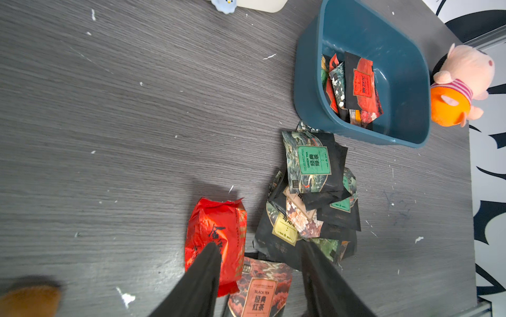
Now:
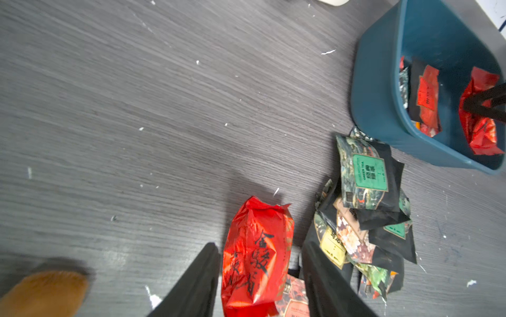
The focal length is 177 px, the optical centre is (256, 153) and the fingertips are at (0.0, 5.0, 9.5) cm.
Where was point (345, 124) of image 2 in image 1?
[292, 119]
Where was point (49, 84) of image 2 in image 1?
out of view
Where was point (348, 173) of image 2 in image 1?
[293, 163]
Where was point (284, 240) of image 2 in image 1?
[237, 229]
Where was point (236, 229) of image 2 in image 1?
[192, 227]
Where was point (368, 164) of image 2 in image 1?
[312, 153]
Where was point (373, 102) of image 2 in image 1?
[308, 100]
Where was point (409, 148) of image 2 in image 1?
[347, 134]
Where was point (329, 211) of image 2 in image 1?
[278, 199]
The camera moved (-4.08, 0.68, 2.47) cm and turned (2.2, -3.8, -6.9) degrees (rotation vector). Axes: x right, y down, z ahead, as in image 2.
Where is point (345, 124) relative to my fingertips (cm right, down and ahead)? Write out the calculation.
In image 1: (292, 119)
Lens distortion: small
Corrected for the turn = (292, 119) rotated by (-2.2, 3.8, 6.9) degrees = (308, 131)
Disparity in x = 308 - 345 = -37 px
Pixels from centre = 308 - 256 = 52 px
Depth = (focal length · move right - pixels from centre · move ahead) / disparity = (177 · (-4.08) - 52 · 2.47) / (-37) = (-722.16 - 128.44) / (-37) = -850.6 / (-37) = 23.0 cm
Right of the camera ≈ 11.6 cm
Down from the camera ≈ -3.6 cm
Offset = (right, down, depth) - fingertips = (11.6, -3.6, 23.0) - (0.0, 5.0, 9.5) = (11.6, -8.6, 13.5) cm
Is that point where the fingertips would close? no
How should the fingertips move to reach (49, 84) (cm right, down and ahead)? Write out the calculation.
In image 1: out of view, so can't triangulate
Depth by eye ≈ 12.1 cm
Right of the camera ≈ -14.2 cm
Down from the camera ≈ -4.4 cm
Offset = (right, down, depth) - fingertips = (-14.2, -4.4, 12.1) - (0.0, 5.0, 9.5) = (-14.2, -9.4, 2.6) cm
Is that point where the fingertips would close? no
